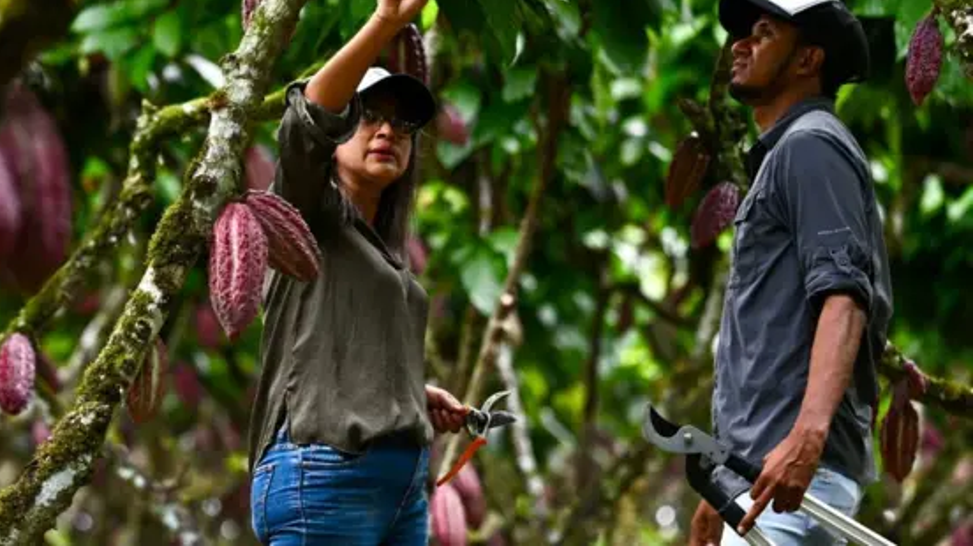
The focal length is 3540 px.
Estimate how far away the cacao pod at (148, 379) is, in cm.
583.2
